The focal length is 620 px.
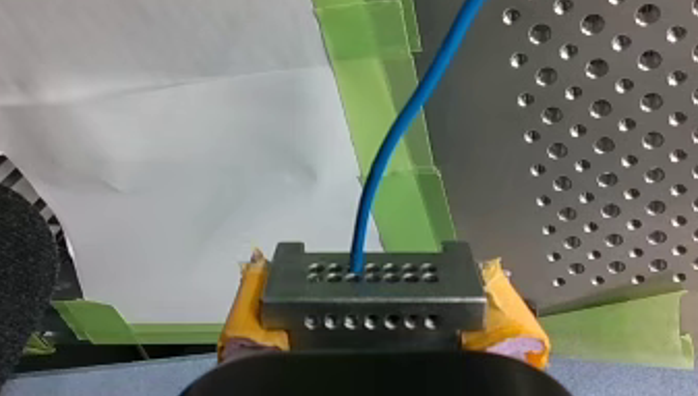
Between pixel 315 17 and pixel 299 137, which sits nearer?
pixel 315 17

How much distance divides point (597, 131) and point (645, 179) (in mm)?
37

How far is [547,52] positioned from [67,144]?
296 mm

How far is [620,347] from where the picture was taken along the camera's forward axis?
36.4 centimetres

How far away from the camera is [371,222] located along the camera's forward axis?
356 millimetres

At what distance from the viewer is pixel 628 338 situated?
14.14 inches

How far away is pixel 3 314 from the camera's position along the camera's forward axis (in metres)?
0.41

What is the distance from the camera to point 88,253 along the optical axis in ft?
1.53

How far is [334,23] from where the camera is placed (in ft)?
0.91

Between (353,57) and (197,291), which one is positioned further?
(197,291)

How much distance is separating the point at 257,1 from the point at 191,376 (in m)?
0.32

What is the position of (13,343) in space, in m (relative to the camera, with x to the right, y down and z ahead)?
(-0.218, 0.094, 0.411)

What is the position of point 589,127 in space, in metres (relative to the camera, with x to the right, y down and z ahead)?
(0.109, -0.032, 0.280)

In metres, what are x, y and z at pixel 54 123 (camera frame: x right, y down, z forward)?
(-0.181, -0.046, 0.389)

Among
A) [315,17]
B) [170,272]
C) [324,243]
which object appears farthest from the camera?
[170,272]

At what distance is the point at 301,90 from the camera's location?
30.7 cm

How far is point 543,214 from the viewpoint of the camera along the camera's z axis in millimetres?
320

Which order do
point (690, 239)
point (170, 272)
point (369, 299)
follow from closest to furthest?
point (369, 299) → point (690, 239) → point (170, 272)

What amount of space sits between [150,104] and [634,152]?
0.25 meters

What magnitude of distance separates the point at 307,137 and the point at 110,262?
0.716 feet

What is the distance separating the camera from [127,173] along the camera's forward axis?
39.3 cm

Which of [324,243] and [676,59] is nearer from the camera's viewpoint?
[676,59]

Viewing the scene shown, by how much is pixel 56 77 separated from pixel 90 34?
0.157 feet
